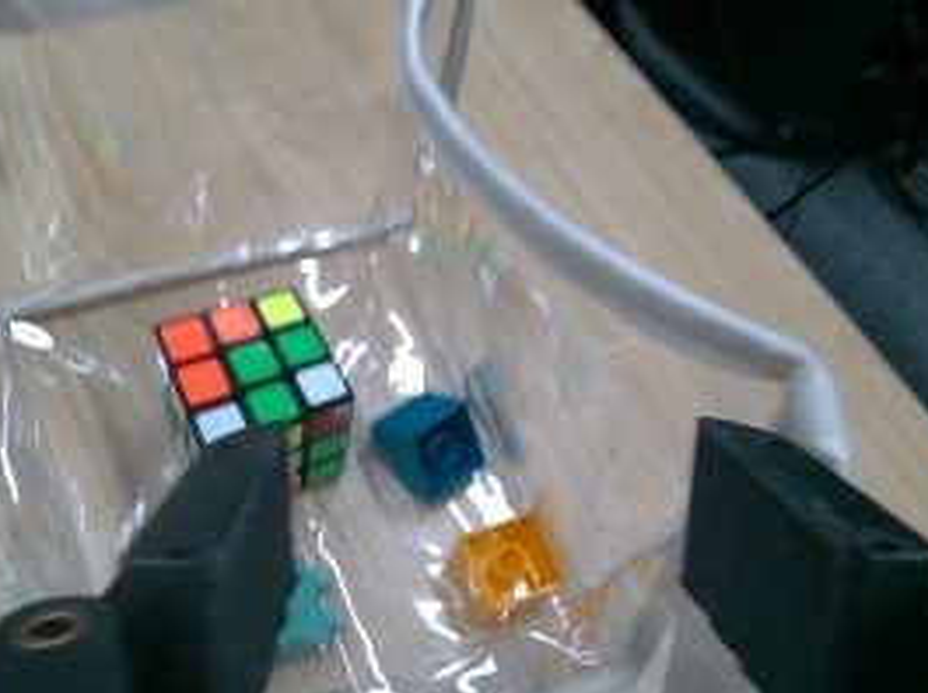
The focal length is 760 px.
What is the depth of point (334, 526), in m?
0.303
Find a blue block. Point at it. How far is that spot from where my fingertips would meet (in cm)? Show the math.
Where the fingertips would meet: pixel (486, 478), depth ≈ 11.2 cm
Blue block: pixel (425, 435), depth ≈ 30.7 cm
Forward = object depth − fingertip depth = 30.7 − 11.2 = 19.5 cm
Right of the fingertips ≈ -0.9 cm
Down from the fingertips ≈ -0.3 cm
Straight-line distance = √(forward² + right² + down²) = √(19.5² + (-0.9)² + (-0.3)²) = 19.5 cm
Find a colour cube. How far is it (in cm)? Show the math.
Location: (253, 376)
Edges: (180, 419), (343, 375)
Size in the image = √((343 − 180)² + (419 − 375)²) = 169 px
True size ≈ 5.7 cm
Depth = focal length × true size / size in the image = 760 × 5.7 / 169 = 25.6 cm
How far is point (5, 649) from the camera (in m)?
0.062
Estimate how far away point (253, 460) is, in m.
0.089
